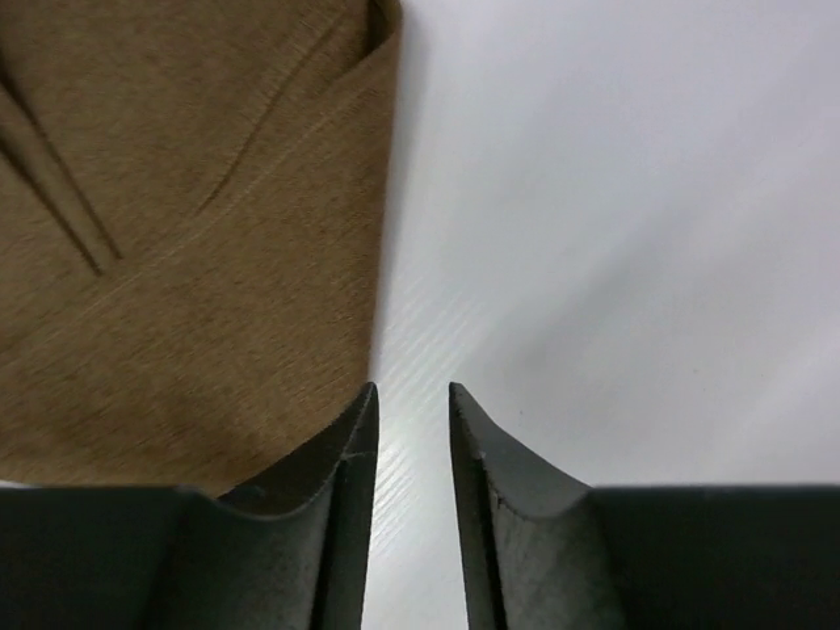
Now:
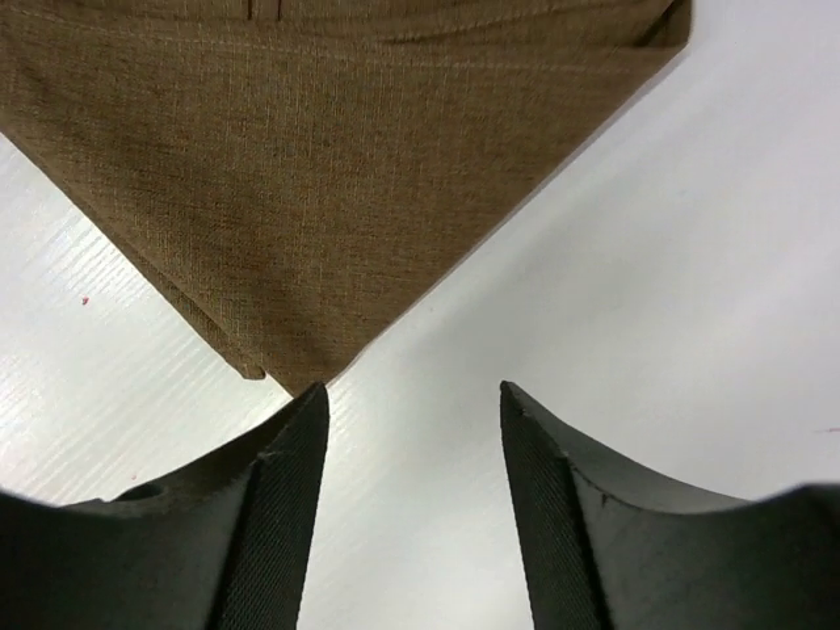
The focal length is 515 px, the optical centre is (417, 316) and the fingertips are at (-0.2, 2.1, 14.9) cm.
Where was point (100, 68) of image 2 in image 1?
[24, 391]
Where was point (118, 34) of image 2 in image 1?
[25, 357]
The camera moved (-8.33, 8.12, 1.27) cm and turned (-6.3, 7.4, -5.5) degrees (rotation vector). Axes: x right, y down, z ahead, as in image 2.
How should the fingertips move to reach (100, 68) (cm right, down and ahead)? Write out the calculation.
In image 1: (24, 391)
Lens distortion: small
With the camera's turn undone = (24, 391) rotated by (6.3, -7.4, 5.5) degrees = (-94, 294)
Parallax in y = 294 - 68 = 226 px
Pixels from centre = 294 - 316 = -22 px
Depth = (focal length * move down - pixels from centre * move ahead) / parallax = (515 * 8.12 - (-22) * 1.27) / 226 = (4181.8 - (-27.94)) / 226 = 4209.74 / 226 = 18.6 cm
Right of the camera ≈ -11.6 cm
Down from the camera ≈ -9.1 cm
From the fingertips = (right, down, depth) - fingertips = (-11.6, -9.1, 18.6) - (-0.2, 2.1, 14.9) = (-11.4, -11.2, 3.7) cm
Would the fingertips close on that exact spot? no
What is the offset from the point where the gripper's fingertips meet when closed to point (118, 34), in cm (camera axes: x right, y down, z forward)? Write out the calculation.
In image 1: (25, 357)
Lens distortion: small
With the camera's turn undone = (25, 357) rotated by (6.3, -7.4, 5.5) degrees = (-92, 256)
Parallax in y = 256 - 34 = 222 px
Pixels from centre = 256 - 316 = -60 px
Depth = (focal length * move down - pixels from centre * move ahead) / parallax = (515 * 8.12 - (-60) * 1.27) / 222 = (4181.8 - (-76.2)) / 222 = 4258 / 222 = 19.2 cm
Right of the camera ≈ -11.3 cm
Down from the camera ≈ -10.7 cm
From the fingertips = (right, down, depth) - fingertips = (-11.3, -10.7, 19.2) - (-0.2, 2.1, 14.9) = (-11.1, -12.8, 4.3) cm
Would the fingertips close on that exact spot? no
